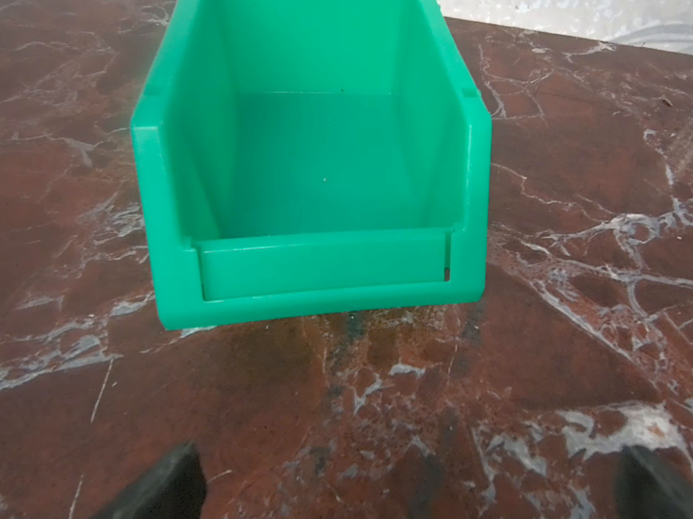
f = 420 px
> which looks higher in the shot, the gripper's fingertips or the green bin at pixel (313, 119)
the green bin at pixel (313, 119)
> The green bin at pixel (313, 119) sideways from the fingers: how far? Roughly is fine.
left 0.05 m
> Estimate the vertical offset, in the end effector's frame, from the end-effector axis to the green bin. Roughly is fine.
up 0.02 m
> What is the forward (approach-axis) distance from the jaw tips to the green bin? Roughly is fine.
approx. 0.20 m
